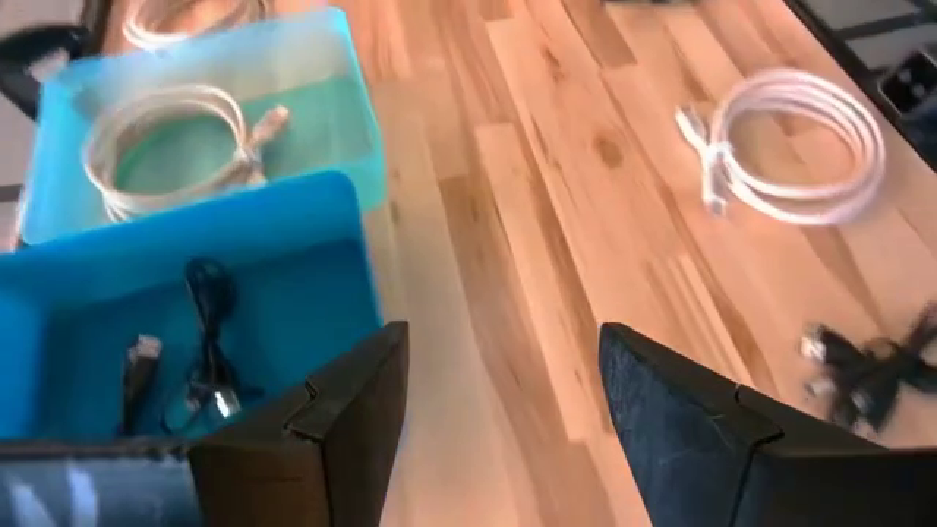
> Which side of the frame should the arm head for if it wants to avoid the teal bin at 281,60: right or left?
right
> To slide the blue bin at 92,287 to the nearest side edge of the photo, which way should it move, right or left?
left
